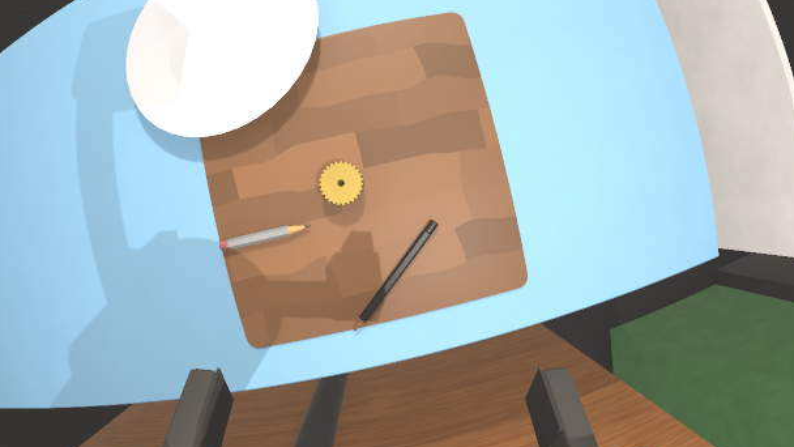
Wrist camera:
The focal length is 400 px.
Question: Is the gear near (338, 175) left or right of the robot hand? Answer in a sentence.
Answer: To line up with the gear near (338, 175), the gripper must shift left.

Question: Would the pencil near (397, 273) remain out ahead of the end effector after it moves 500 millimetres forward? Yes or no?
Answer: no

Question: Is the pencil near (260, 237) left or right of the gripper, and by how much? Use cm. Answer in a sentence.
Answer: Centering the tool tip on the pencil near (260, 237) calls for a sideways translation of 11.8 centimetres left.

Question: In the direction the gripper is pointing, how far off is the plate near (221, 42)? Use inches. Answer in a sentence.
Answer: The plate near (221, 42) lies ahead of the gripper tips, along the gripper axis, by 13.9 inches.

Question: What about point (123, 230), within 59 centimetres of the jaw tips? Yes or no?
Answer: yes

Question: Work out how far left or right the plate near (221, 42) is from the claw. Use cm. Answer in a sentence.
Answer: Lining my fingers up with the plate near (221, 42) takes a sideways move of 17.0 centimetres left.

